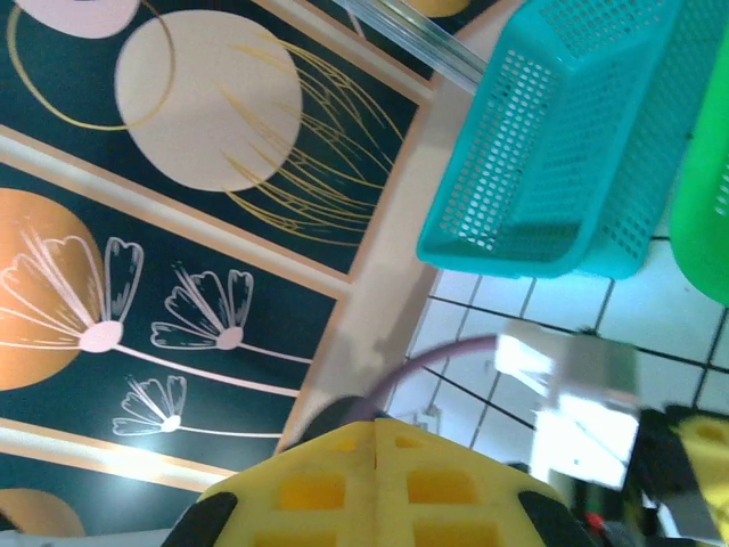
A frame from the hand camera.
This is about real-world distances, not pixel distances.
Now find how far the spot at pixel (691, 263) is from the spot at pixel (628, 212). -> Approximately 118 mm.
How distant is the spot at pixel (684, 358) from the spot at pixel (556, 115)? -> Approximately 359 mm.
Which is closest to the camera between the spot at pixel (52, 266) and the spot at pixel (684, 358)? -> The spot at pixel (684, 358).
